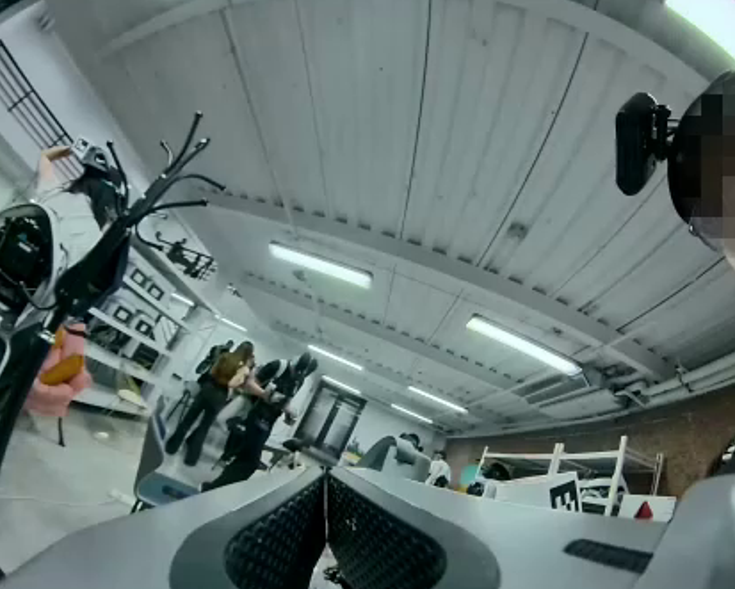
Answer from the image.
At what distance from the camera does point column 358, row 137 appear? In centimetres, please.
181 centimetres

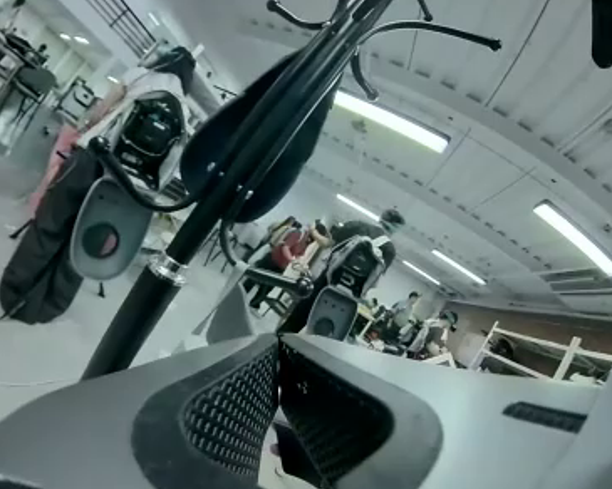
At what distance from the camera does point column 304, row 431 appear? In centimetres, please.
9 centimetres

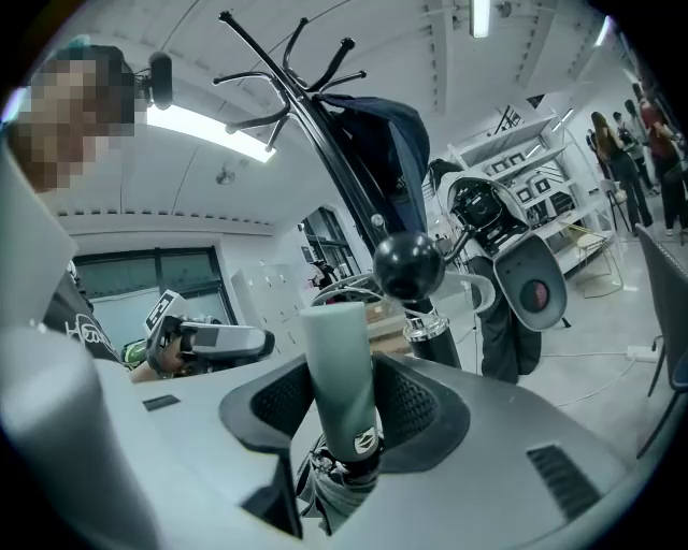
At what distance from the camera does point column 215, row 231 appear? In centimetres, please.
221 centimetres

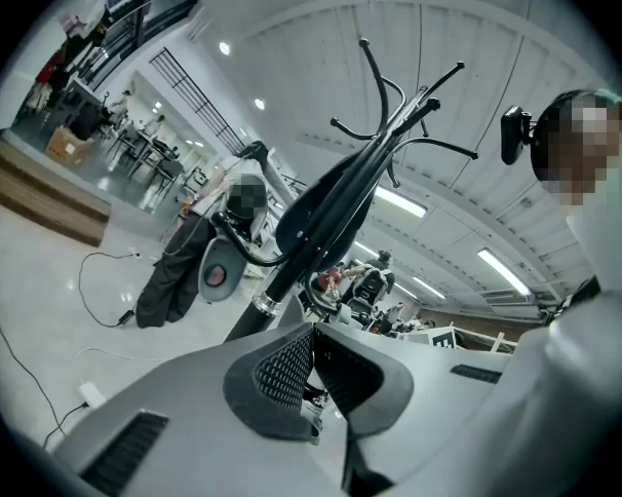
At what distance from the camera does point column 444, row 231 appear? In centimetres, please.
219 centimetres

